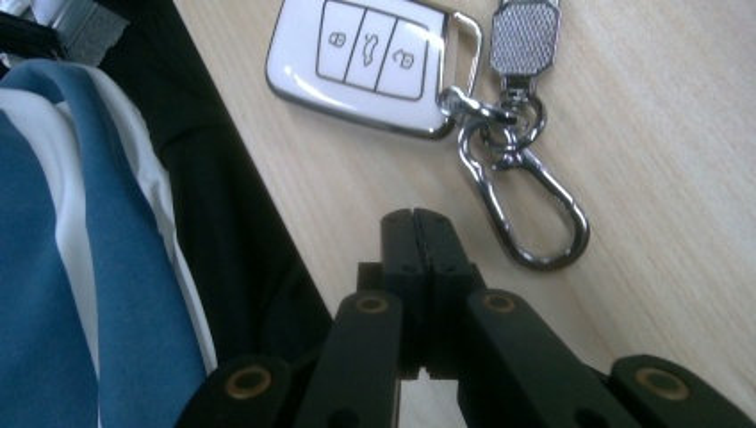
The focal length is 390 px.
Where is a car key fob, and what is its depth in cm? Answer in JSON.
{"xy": [332, 38], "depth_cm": 11.7}
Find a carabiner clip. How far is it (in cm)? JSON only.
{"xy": [517, 157], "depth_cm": 11.1}
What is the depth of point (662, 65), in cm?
9.9
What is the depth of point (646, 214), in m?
0.104
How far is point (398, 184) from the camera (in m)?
0.126
